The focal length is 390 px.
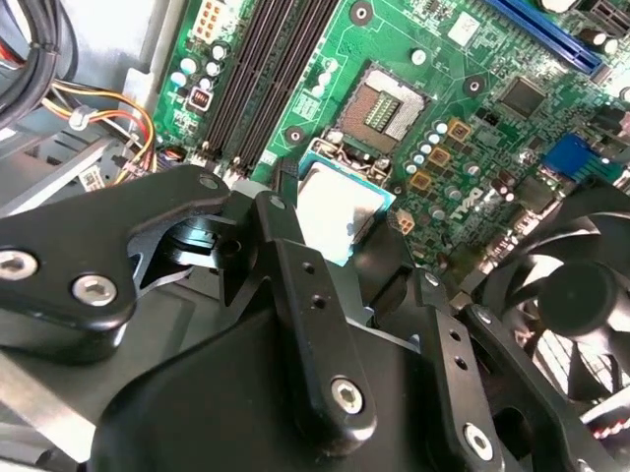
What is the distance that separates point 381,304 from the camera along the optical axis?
13.1 cm

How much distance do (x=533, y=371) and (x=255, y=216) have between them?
8.5cm

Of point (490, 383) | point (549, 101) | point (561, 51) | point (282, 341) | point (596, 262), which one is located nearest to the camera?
point (282, 341)

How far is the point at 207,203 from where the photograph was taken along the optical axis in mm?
100

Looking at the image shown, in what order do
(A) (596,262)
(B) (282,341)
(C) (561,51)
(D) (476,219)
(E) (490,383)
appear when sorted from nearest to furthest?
(B) (282,341), (E) (490,383), (A) (596,262), (C) (561,51), (D) (476,219)

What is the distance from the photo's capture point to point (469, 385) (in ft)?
0.265

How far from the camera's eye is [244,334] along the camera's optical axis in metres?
0.073

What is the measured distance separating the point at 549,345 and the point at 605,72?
0.502 ft

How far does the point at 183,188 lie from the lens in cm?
9.8

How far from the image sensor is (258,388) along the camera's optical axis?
6.4 cm

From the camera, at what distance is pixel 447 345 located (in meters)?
0.089

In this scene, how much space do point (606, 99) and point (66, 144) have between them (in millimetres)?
325

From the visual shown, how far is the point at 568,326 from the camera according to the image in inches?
6.71

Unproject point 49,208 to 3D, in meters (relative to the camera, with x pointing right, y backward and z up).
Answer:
(-0.049, -0.072, 0.005)

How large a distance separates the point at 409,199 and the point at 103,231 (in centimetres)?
21.1

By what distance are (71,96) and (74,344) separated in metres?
0.200

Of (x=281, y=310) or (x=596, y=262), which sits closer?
(x=281, y=310)

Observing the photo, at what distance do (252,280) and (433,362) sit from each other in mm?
46

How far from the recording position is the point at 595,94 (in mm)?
219

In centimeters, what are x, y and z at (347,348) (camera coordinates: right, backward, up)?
(0.6, -7.2, -2.1)

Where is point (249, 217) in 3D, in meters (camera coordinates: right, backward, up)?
(-0.018, -0.110, 0.005)

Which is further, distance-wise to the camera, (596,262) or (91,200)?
(596,262)

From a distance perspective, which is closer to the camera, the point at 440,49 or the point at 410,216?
the point at 440,49
